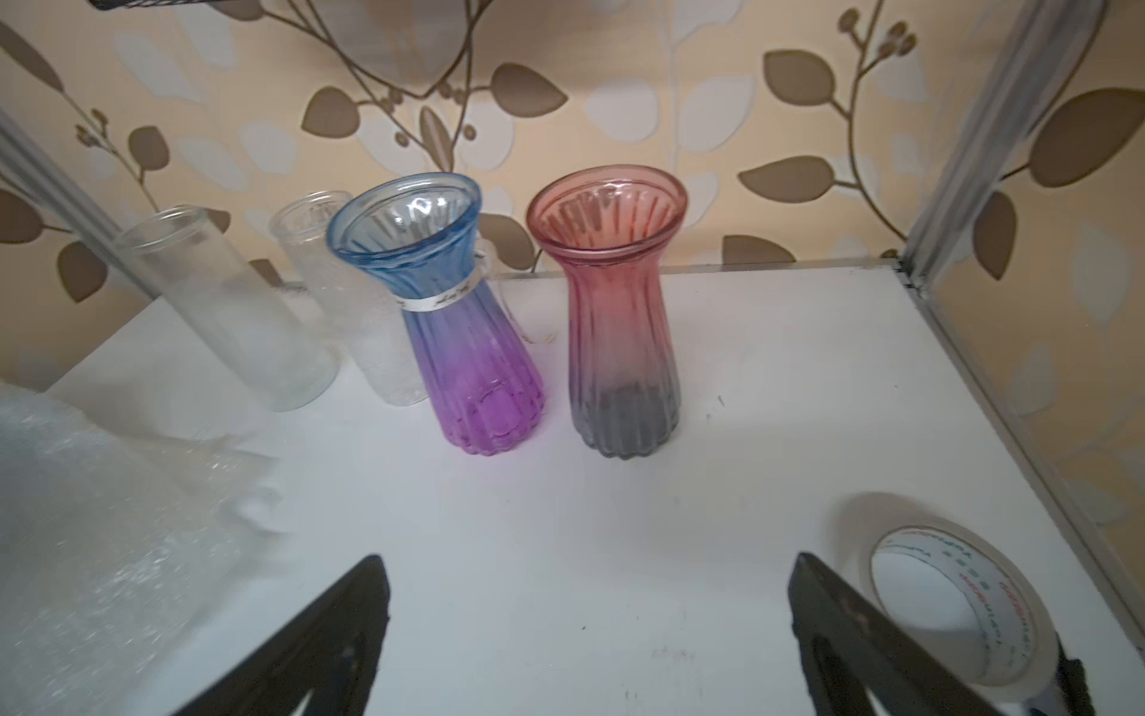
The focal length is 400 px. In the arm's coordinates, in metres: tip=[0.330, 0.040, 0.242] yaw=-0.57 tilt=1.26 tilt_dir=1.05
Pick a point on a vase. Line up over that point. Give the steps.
Vase: pixel (606, 217)
Going straight down, the gripper lands at: (627, 713)
Gap right in the image ≈ 0.012 m, after correcting for the viewing angle (in raw pixels, the point is left of the landing spot)
Gap up in the image ≈ 0.232 m
Image right, in the arm's axes = (cos(yaw), sin(yaw)) = (cos(-0.57), sin(-0.57)) = (0.842, -0.540)
Image up, in the arm's axes = (-sin(yaw), cos(yaw)) = (0.540, 0.842)
Move = gap right × image right + gap up × image up = 0.012 × (0.842, -0.540) + 0.232 × (0.540, 0.842) = (0.135, 0.189) m
Target = tip + move = (0.330, 0.040) + (0.135, 0.189) = (0.465, 0.229) m
Length of the move = √(0.135² + 0.189²) = 0.232 m
Already lined up (within 0.02 m)? 0.232 ≥ 0.02, so no
